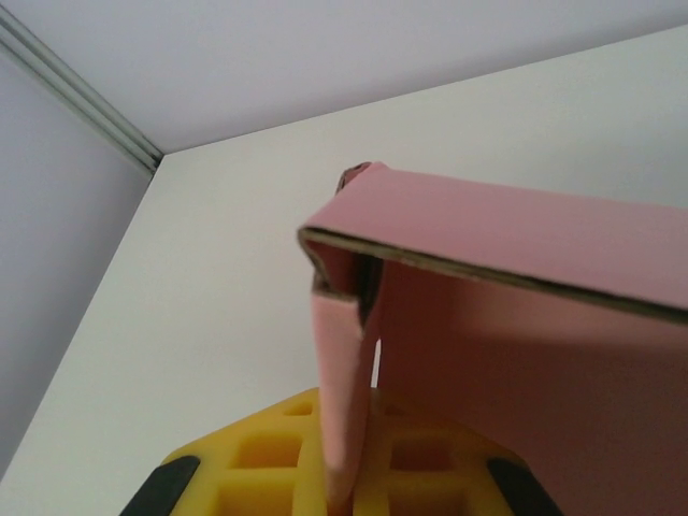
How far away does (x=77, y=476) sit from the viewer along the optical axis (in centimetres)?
41.4

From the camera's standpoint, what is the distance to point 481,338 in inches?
4.06

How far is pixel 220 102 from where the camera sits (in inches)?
22.13

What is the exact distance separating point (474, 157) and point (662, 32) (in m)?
0.171

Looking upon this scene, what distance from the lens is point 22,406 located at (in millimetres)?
530

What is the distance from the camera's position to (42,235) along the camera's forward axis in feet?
1.810

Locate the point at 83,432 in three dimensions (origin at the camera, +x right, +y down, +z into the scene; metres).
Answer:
(-0.271, 0.184, 0.439)

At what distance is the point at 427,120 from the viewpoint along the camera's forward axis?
1.337ft

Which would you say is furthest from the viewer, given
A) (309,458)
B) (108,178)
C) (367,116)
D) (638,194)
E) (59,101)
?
(108,178)

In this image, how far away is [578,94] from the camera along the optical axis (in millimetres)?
343

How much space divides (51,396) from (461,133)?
0.540 metres

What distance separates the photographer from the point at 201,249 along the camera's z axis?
0.481m

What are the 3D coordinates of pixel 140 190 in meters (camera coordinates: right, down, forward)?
(-0.319, -0.107, 0.668)

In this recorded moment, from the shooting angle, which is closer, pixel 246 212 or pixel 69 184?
pixel 246 212

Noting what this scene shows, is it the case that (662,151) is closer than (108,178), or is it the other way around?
(662,151)

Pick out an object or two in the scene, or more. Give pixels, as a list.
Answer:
- paper box (516,323)

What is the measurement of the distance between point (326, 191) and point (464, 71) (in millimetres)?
184
